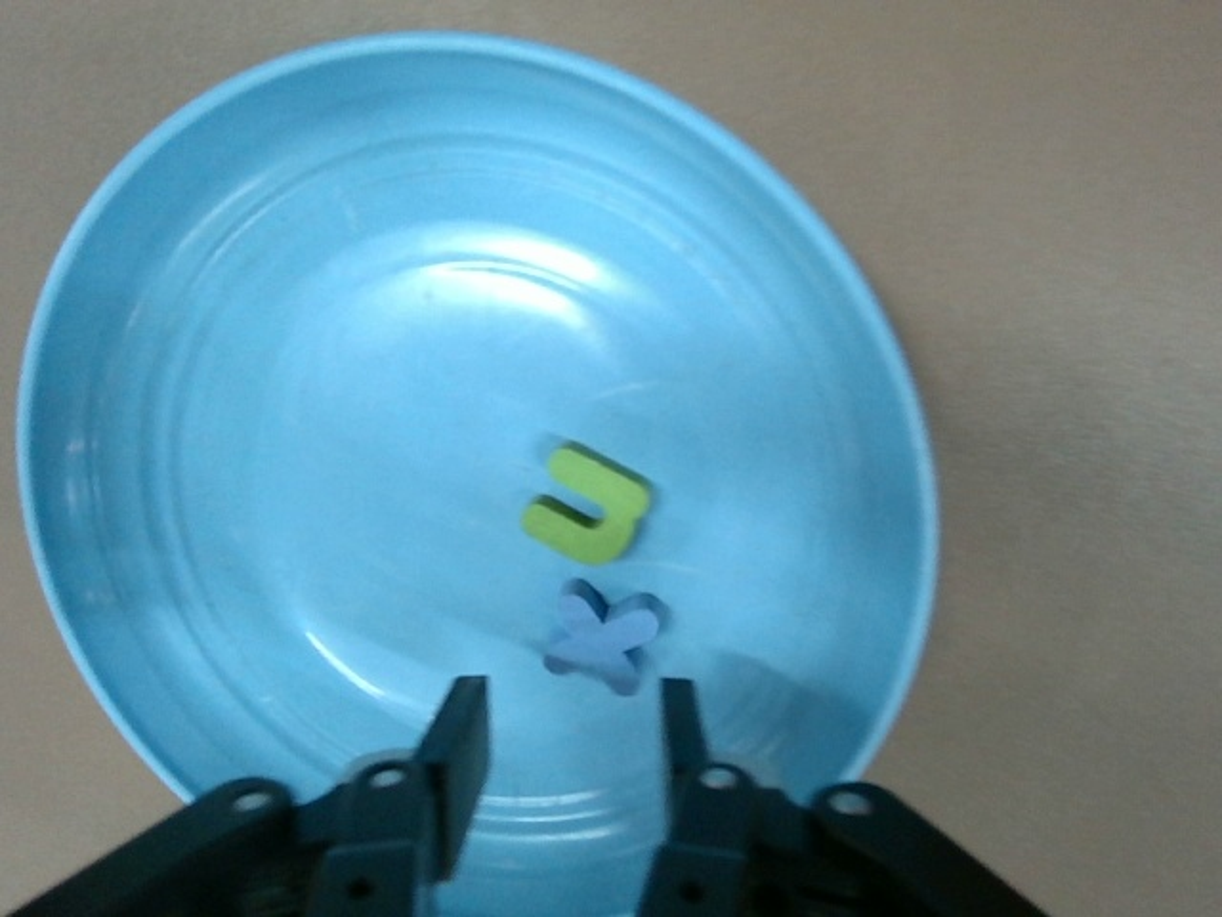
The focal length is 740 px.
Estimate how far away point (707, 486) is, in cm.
16.3
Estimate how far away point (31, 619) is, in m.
0.205
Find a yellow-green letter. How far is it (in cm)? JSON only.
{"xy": [615, 505], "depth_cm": 16.5}
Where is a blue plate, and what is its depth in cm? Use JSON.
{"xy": [289, 383], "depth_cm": 17.1}
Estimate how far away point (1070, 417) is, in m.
0.157
